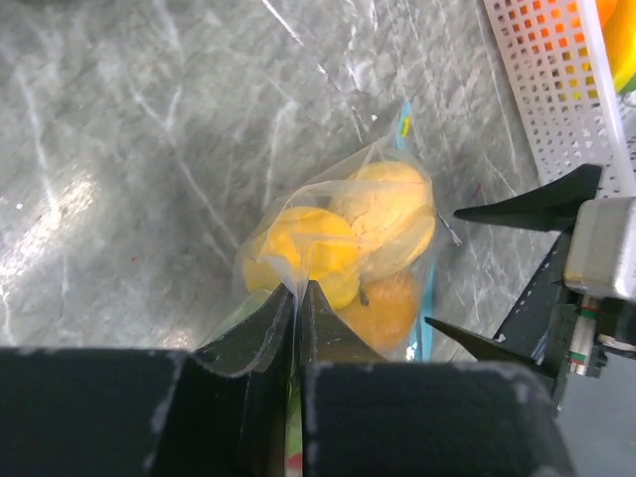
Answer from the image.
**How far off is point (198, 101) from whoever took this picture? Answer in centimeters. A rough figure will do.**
25

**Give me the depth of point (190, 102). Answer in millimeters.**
249

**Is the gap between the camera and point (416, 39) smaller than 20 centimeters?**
Nope.

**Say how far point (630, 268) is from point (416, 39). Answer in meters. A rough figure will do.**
0.24

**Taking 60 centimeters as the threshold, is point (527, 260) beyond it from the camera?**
Nope.

